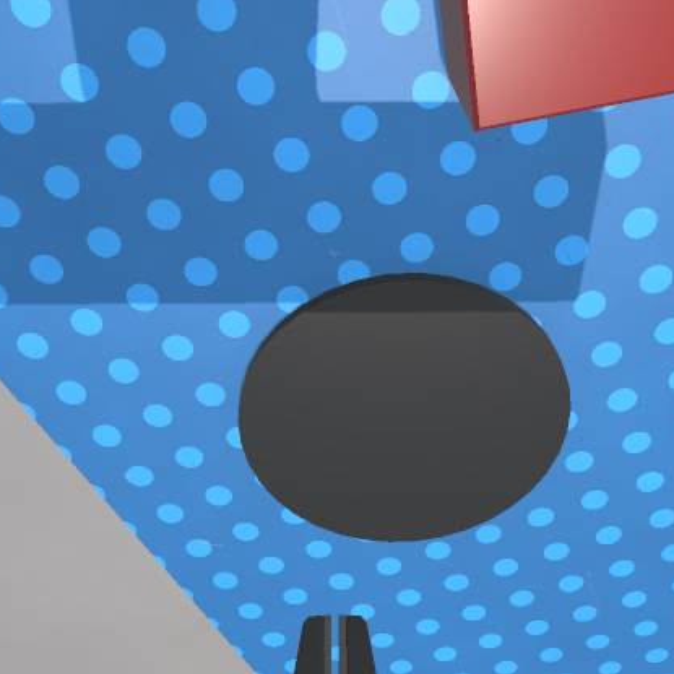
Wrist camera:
depth gap the spot at (536, 604) vs the coaster at (403, 408): 2 inches.
depth gap the spot at (43, 202) vs the spot at (606, 28): 2 inches.
depth gap the spot at (653, 137) vs the spot at (603, 20): 2 inches.
depth gap the spot at (627, 548) vs the spot at (613, 257): 2 inches.
